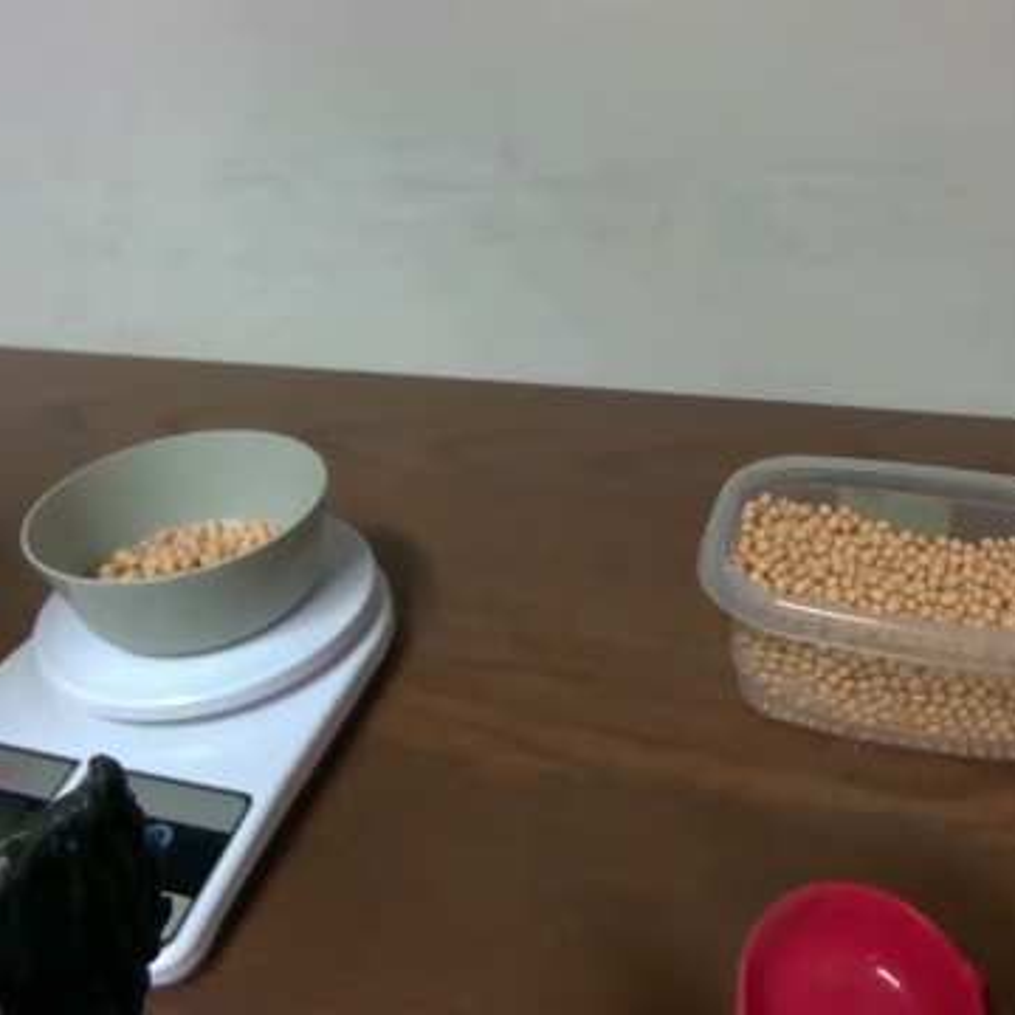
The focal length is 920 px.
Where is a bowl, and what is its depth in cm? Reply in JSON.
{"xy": [218, 475], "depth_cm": 42.3}
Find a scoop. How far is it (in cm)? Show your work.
Pixel: (844, 957)
Edge pixels: (745, 948), (957, 948)
Apparent size = 957 − 745 = 212 px
Real size ≈ 5.7 cm
Depth = focal length × real size / apparent size = 920 × 5.7 / 212 = 24.7 cm
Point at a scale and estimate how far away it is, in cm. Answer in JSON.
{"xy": [218, 720], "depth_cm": 34.9}
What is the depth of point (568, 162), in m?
0.582
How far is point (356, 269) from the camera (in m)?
0.655
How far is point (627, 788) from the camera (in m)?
0.344
